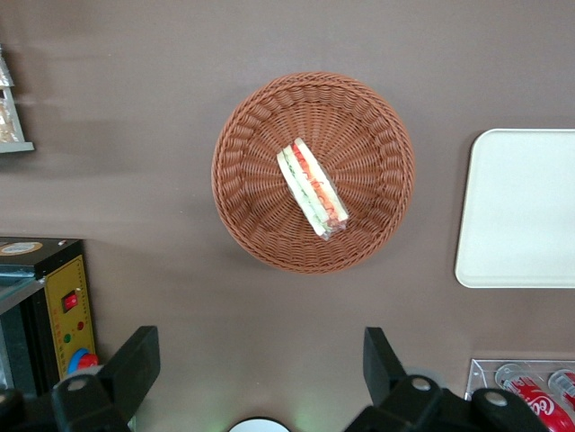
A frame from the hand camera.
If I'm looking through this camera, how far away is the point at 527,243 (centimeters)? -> 58.3 cm
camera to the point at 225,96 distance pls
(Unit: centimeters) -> 52.7 cm
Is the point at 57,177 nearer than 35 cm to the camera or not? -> no
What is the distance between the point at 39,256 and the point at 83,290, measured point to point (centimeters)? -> 10.5 cm
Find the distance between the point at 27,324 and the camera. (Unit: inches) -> 18.7 in
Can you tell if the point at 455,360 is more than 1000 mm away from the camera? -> no
